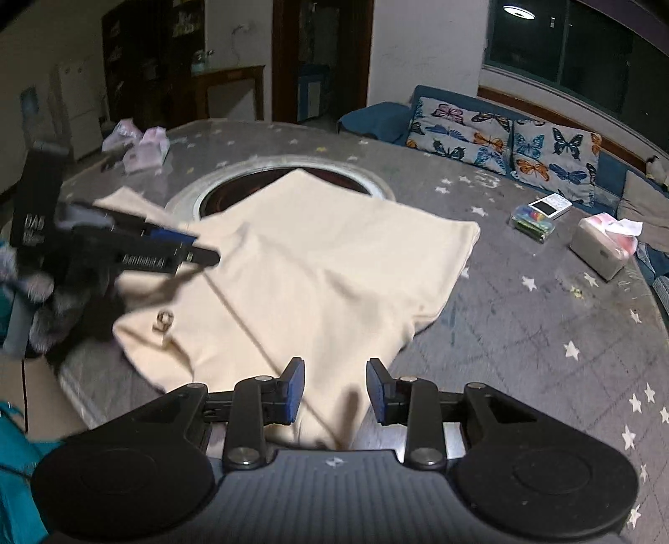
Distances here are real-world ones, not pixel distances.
**how far away is pixel (572,130) from pixel (109,197)**
roughly 220.0 centimetres

**How big is the depth gap between pixel (351,66) and pixel (229,100)?**
roughly 66.5 centimetres

**State how much farther from the camera pixel (572,130) is than pixel (588,360).**
roughly 107.6 centimetres

**How far is pixel (370,255) from pixel (588,360)?**
roughly 25.1 centimetres

**I want to know how far pixel (109,197) is from the camera.**
roughly 39.2 centimetres

**camera distance: pixel (435,449) less than pixel (370,255)?**
yes

**how far pixel (229,100) from pixel (435,449)**
roughly 310.2 centimetres

